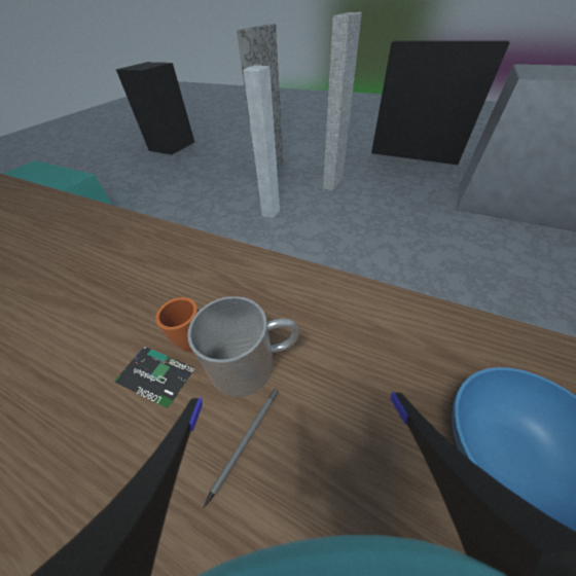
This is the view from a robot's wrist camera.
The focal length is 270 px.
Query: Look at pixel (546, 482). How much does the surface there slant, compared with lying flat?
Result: about 8°
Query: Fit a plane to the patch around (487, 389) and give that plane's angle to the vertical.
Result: about 32°
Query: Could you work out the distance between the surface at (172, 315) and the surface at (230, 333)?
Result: about 3 inches
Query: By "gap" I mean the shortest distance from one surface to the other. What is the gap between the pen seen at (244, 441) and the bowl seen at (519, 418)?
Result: about 7 inches
